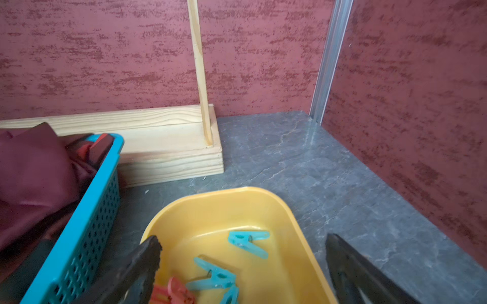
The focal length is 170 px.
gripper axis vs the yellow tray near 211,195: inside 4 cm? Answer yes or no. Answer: no
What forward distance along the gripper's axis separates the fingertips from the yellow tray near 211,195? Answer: To be level with the yellow tray near 211,195, the gripper must still advance 10.8 cm.
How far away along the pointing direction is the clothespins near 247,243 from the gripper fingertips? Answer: In the pointing direction, the distance still to close between the jaws and the clothespins near 247,243 is 8.5 cm.
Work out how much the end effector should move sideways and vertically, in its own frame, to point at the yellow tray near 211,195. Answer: To center the yellow tray near 211,195 on the tool axis, the gripper moves 3.9 cm left and 6.0 cm down.
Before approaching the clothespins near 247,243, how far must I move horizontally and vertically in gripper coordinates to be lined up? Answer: In the gripper frame, pointing the fingers straight at the clothespins near 247,243 calls for a shift of 0.8 cm right and 11.5 cm down.
